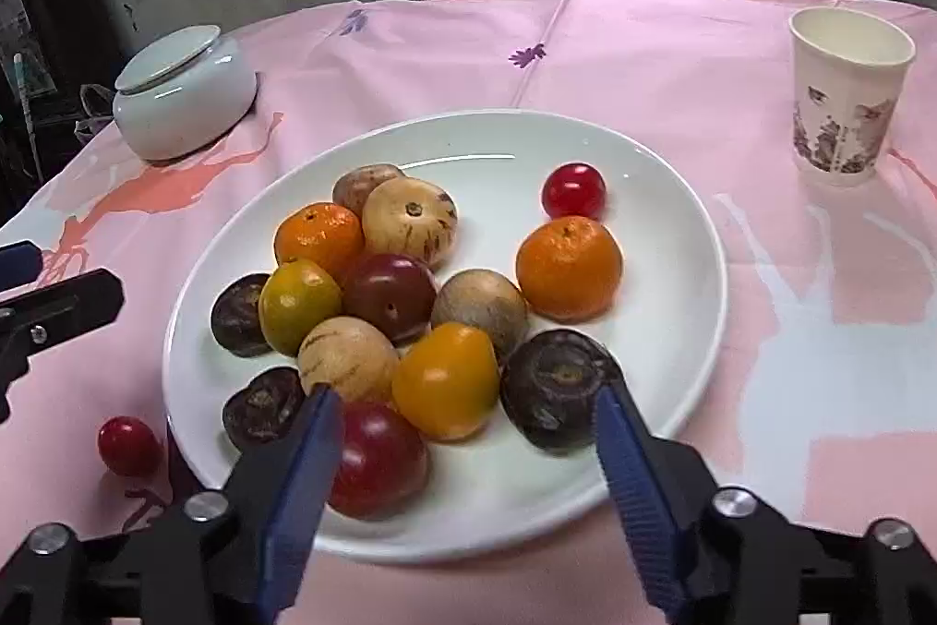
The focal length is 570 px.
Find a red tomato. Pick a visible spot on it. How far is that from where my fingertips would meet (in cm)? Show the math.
Where the fingertips would meet: at (476, 407), depth ≈ 12.9 cm
Red tomato: at (573, 192), depth ≈ 26.9 cm
Forward = object depth − fingertip depth = 26.9 − 12.9 = 14.0 cm
Right of the fingertips ≈ 4.8 cm
Down from the fingertips ≈ -6.5 cm
Distance = √(forward² + right² + down²) = √(14.0² + 4.8² + (-6.5)²) = 16.2 cm
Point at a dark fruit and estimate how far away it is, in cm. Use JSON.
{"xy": [553, 379], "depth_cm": 19.4}
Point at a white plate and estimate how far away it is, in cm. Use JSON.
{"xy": [497, 492], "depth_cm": 19.0}
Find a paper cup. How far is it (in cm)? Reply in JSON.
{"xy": [840, 146], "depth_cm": 25.0}
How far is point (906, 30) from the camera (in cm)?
35.7
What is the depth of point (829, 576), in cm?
6.0
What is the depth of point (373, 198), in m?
0.273
